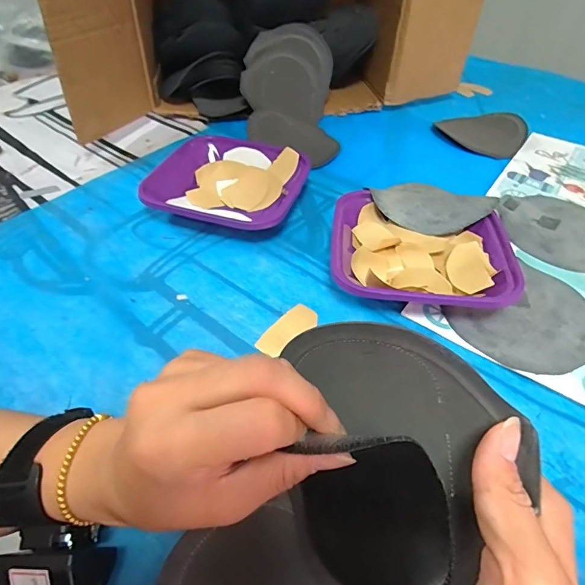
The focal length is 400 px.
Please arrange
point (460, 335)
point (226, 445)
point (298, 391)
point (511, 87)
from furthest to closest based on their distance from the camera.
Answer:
point (511, 87) → point (460, 335) → point (298, 391) → point (226, 445)

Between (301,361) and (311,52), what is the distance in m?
0.685

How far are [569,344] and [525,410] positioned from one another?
0.309 ft

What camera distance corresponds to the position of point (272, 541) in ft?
0.789

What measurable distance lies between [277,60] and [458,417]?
709 millimetres

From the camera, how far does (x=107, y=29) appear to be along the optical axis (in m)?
0.554

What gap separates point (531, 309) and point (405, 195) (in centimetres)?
19.2

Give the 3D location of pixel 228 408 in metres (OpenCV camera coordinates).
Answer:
(-0.026, 0.046, 0.158)

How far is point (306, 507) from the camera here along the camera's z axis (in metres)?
0.235

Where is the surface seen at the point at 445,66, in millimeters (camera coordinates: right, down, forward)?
(292, -430, 779)

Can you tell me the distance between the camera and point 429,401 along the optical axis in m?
0.195

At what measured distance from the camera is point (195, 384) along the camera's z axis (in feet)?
0.539

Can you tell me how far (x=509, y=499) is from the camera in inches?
5.90

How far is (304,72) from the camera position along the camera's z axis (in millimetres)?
736

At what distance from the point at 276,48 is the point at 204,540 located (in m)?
0.743

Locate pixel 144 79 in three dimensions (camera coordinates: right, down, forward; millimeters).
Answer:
(-239, -344, 651)

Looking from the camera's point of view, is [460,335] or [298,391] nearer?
[298,391]

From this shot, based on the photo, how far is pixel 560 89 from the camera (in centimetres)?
93.5

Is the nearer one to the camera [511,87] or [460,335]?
[460,335]

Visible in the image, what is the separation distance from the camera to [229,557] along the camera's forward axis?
234 millimetres

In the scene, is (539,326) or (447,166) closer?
(539,326)

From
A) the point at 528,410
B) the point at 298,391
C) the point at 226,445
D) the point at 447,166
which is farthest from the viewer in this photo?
the point at 447,166

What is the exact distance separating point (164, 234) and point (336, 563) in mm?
390
